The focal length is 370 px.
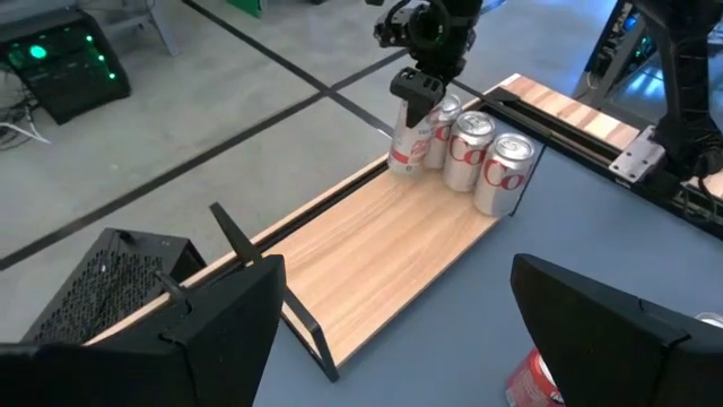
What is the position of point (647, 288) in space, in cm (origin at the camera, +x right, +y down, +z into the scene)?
(43.1, 12.4, 55.0)

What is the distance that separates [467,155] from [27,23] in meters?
2.555

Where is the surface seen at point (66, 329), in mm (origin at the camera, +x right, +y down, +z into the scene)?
(-642, 263, 778)

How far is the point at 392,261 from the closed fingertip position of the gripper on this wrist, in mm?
430

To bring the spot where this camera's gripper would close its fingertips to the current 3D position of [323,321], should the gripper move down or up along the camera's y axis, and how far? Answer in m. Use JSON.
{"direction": "down", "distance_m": 0.130}

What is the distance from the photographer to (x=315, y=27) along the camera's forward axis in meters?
2.916

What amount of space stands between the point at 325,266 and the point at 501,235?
0.987 ft

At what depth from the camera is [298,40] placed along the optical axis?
2778 mm

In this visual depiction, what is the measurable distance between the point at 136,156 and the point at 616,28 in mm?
2990

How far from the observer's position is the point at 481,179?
55.0 centimetres

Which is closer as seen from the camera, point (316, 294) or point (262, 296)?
point (262, 296)

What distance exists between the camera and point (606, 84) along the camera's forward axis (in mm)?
1974

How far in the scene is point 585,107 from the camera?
85.5 centimetres

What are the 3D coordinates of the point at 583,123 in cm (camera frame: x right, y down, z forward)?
(49.1, -18.7, 81.5)

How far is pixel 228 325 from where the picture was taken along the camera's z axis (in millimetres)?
72

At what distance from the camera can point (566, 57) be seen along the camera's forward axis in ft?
8.910

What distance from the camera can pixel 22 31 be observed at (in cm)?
188.4

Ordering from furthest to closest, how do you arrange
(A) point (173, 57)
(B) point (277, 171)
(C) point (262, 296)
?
(A) point (173, 57) → (B) point (277, 171) → (C) point (262, 296)

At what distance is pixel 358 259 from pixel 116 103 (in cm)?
242.2

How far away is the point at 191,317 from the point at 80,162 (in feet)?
7.861

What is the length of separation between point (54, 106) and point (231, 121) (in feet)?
3.329

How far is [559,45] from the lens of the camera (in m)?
2.826

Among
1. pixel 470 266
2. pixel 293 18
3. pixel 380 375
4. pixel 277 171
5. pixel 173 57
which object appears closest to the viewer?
pixel 380 375

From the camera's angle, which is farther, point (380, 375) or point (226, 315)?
point (380, 375)

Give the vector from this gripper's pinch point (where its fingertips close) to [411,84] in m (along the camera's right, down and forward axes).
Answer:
(0.044, -0.160, 0.310)

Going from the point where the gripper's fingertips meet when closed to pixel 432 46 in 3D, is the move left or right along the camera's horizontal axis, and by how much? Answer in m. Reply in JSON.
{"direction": "right", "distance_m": 0.069}

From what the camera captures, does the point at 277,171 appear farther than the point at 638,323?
Yes
